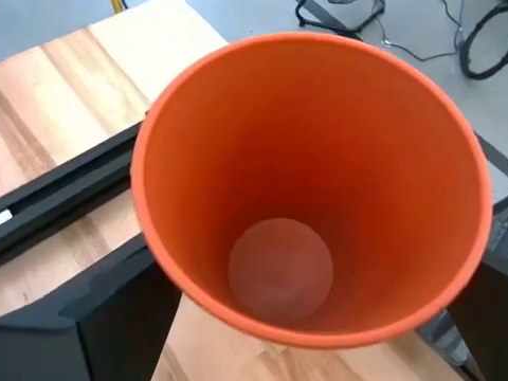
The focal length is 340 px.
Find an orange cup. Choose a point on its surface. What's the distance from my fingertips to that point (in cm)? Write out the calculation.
Where the fingertips would meet: at (313, 253), depth ≈ 11.0 cm
Orange cup: at (310, 181), depth ≈ 13.4 cm
Forward = object depth - fingertip depth = 13.4 - 11.0 = 2.4 cm
Right of the fingertips ≈ 0.1 cm
Down from the fingertips ≈ -2.4 cm
Distance = √(forward² + right² + down²) = √(2.4² + 0.1² + (-2.4)²) = 3.4 cm
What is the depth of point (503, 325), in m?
0.077
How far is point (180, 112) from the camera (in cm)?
7.7
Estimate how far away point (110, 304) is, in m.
0.066
